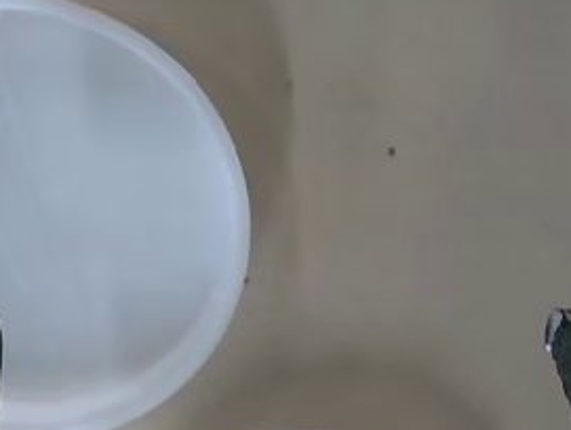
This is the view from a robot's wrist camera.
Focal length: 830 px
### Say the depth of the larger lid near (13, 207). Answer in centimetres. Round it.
About 11 cm.

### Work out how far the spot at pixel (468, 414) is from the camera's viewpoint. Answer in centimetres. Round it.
About 13 cm.

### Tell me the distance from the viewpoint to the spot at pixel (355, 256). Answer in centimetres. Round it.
About 12 cm.

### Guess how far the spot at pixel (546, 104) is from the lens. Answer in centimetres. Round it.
About 12 cm.

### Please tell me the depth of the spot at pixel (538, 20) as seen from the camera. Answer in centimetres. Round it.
About 12 cm.

